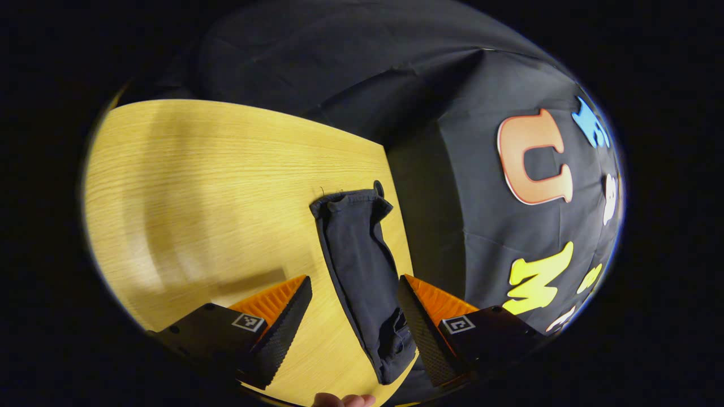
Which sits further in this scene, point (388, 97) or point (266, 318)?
point (388, 97)

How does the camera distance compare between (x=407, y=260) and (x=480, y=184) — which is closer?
(x=480, y=184)

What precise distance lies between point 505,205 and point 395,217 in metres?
0.317

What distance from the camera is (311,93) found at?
418 millimetres

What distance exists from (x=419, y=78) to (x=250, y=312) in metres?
0.607

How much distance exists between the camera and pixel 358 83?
407 millimetres

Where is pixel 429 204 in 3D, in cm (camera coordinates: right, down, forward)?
(18.5, -0.8, 47.0)

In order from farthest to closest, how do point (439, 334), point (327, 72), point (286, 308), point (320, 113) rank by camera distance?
point (320, 113), point (327, 72), point (286, 308), point (439, 334)

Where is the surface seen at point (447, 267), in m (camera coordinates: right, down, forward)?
(0.258, 0.205, 0.474)

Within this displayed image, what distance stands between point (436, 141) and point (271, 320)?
1.614 feet

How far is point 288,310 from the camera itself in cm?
8.3

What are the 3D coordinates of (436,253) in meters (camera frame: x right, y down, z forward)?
(0.221, 0.157, 0.488)

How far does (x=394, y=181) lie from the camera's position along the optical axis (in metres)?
0.522

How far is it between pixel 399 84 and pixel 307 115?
1.035ft

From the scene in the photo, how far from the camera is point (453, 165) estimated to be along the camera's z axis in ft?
1.334

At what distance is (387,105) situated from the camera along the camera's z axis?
1.467 feet

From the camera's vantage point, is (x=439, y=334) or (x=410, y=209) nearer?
(x=439, y=334)

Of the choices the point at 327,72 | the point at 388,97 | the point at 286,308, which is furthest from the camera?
the point at 388,97

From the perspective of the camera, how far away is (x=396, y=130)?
465 mm

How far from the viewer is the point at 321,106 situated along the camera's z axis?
48.6 centimetres

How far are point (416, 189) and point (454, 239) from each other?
0.196 m

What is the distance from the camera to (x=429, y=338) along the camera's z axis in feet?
0.211

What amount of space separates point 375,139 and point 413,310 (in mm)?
514
